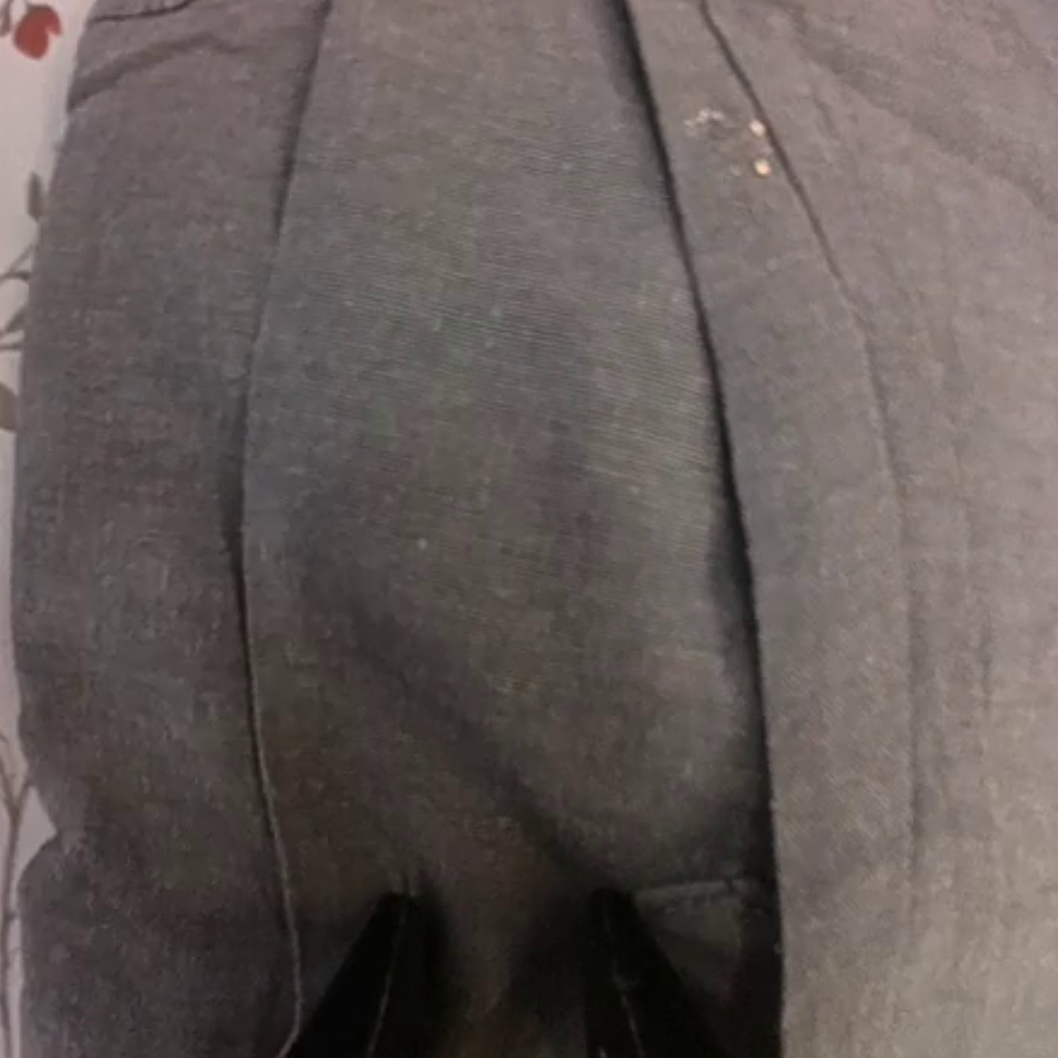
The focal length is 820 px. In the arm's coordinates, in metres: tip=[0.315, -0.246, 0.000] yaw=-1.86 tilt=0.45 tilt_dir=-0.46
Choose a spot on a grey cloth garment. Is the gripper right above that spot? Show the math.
Grey cloth garment: at (651, 415)
Where the gripper would land: (506, 927)
Offset right in the image ≈ 0.016 m
Offset up in the image ≈ 0.063 m
Image right, in the arm's axes = (cos(yaw), sin(yaw)) = (cos(-1.86), sin(-1.86)) = (-0.285, -0.958)
Image up, in the arm's axes = (-sin(yaw), cos(yaw)) = (0.958, -0.285)
Move = offset right × image right + offset up × image up = 0.016 × (-0.285, -0.958) + 0.063 × (0.958, -0.285) = (0.056, -0.033) m
Goal = tip + move = (0.315, -0.246) + (0.056, -0.033) = (0.371, -0.279) m
Distance to move = √(0.056² + (-0.033)²) = 0.065 m
Lined up (within 0.02 m)? 0.065 ≥ 0.02, so no
